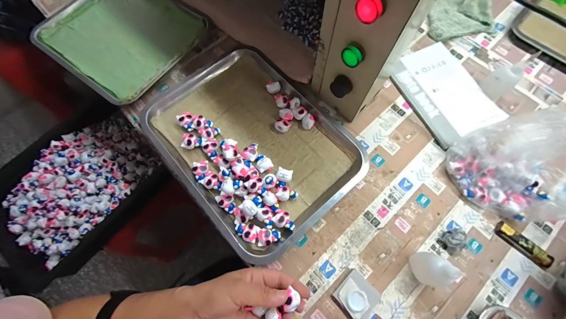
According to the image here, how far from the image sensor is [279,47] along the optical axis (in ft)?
1.570

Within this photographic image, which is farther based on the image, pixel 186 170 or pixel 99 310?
pixel 186 170

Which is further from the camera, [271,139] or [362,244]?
[271,139]

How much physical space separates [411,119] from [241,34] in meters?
0.378

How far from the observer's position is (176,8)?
54.5 cm

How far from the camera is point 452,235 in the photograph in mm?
360

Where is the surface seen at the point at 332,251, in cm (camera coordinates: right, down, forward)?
(7.5, 14.0, 36.3)

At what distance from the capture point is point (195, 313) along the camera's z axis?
267mm

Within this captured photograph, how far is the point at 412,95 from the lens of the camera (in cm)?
44.8

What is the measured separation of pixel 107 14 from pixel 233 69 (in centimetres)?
35.1

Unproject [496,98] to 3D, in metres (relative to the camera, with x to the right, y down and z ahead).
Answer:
(0.404, -0.115, 0.449)

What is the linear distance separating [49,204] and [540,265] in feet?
3.068

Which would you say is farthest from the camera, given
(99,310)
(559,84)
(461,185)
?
(559,84)

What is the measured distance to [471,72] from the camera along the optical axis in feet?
1.541

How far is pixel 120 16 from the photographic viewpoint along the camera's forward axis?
0.533m

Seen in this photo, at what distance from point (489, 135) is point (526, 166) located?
69mm

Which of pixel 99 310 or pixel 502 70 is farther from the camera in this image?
pixel 502 70

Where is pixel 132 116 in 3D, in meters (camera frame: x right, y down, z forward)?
(-0.280, -0.080, 0.443)

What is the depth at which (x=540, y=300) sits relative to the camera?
339mm

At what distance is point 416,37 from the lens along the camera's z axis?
50.1 centimetres

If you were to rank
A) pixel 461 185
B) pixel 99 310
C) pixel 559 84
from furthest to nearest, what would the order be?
1. pixel 559 84
2. pixel 461 185
3. pixel 99 310

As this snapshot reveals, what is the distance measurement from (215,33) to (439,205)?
1.782 ft

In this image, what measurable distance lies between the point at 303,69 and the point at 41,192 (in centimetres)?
65.3
